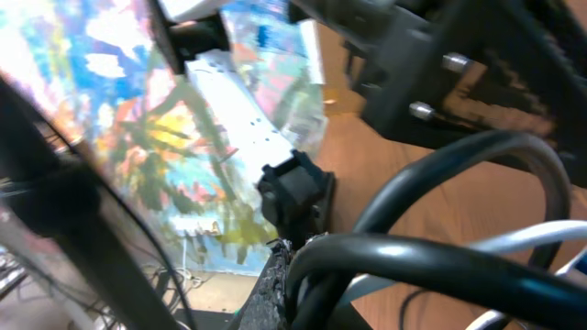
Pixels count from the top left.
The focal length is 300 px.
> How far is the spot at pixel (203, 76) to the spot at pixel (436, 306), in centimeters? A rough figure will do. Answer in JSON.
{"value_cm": 42}
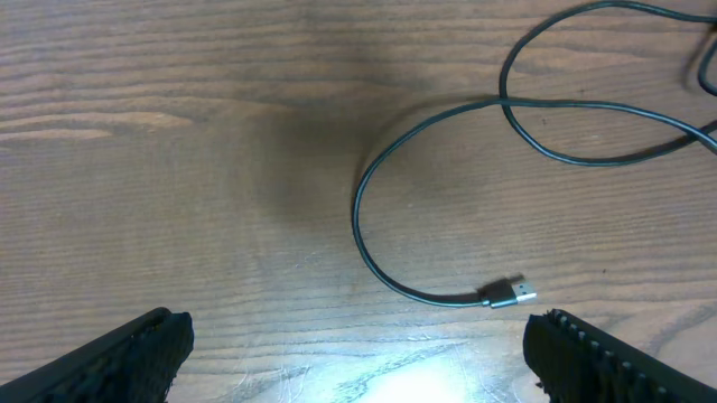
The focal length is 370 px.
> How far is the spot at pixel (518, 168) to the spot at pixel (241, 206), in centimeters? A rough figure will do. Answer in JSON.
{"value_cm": 20}
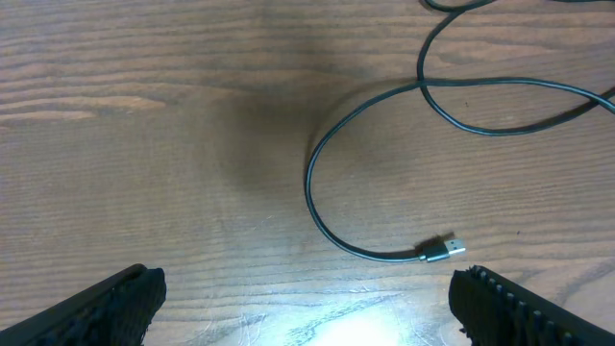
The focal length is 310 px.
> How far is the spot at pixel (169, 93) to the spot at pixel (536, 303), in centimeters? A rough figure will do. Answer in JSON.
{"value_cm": 28}
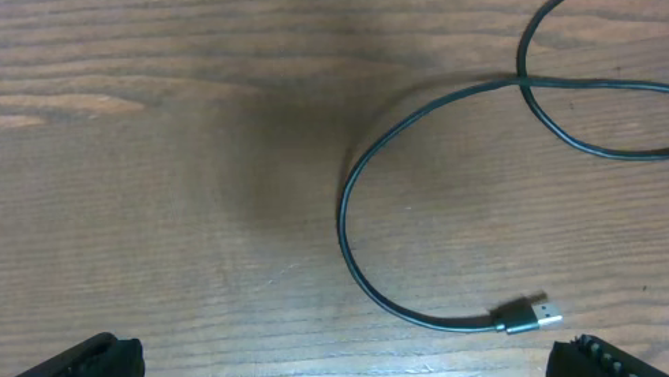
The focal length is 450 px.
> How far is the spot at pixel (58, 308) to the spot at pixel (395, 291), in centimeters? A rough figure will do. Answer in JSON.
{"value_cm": 19}
